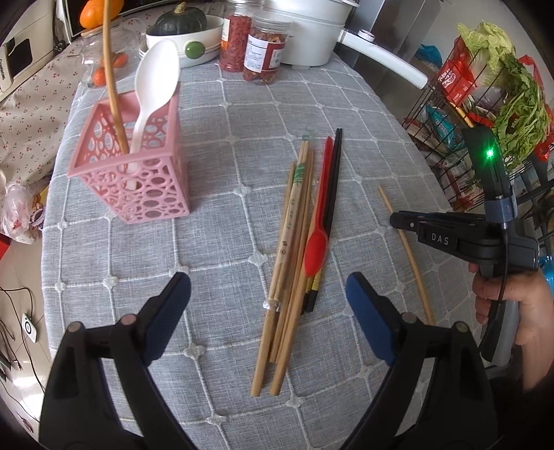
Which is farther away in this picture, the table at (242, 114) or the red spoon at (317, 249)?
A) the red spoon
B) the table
B) the table

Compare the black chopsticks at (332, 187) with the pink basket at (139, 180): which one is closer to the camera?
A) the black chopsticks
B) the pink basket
B) the pink basket

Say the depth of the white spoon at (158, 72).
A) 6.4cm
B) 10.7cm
B) 10.7cm

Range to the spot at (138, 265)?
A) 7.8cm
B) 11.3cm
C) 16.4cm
C) 16.4cm

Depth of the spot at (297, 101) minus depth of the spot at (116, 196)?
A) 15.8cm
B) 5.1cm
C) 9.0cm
A) 15.8cm

